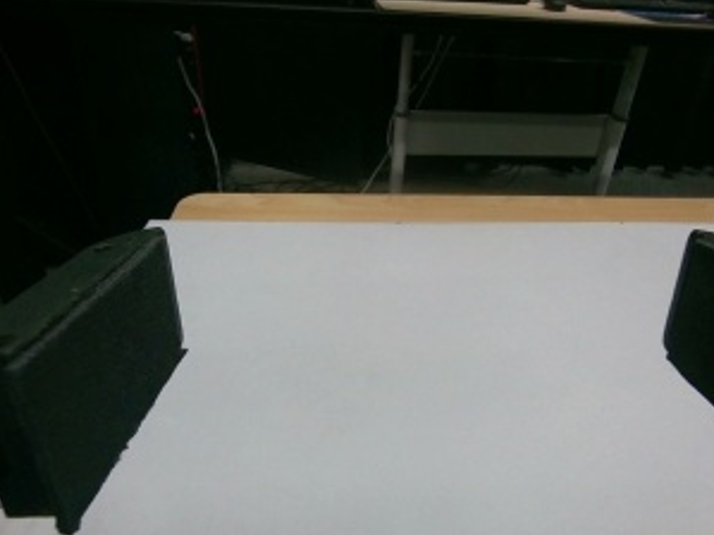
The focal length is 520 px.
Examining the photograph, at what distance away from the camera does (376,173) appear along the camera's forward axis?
2.174 meters

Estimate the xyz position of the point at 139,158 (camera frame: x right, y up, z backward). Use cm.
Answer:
(-59.8, 30.0, -146.5)

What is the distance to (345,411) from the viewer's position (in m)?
0.259

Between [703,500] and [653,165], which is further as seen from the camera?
[653,165]

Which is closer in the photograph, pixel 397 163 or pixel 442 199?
pixel 442 199

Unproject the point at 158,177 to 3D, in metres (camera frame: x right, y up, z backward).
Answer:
(-0.560, 0.254, -1.500)

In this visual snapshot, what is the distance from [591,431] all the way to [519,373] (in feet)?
0.159

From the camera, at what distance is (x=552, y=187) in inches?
89.12

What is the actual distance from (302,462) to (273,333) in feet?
0.310

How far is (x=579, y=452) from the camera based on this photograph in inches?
9.50

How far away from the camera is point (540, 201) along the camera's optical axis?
53.4 centimetres

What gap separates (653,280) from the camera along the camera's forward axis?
37.9cm

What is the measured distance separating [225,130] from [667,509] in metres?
2.080

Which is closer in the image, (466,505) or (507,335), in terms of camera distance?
(466,505)

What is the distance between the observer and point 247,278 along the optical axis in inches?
14.24

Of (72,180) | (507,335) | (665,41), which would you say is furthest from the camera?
(72,180)

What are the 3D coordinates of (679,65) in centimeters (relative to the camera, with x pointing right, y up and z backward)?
(144.5, 90.6, -224.2)

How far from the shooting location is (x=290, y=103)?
79.58 inches

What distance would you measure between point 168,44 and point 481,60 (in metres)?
1.232

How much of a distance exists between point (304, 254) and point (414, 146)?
56.92 inches

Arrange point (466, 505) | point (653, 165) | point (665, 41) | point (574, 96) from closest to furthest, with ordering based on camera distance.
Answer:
point (466, 505)
point (665, 41)
point (574, 96)
point (653, 165)

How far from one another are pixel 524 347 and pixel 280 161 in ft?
6.347

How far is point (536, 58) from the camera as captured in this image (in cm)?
205.8
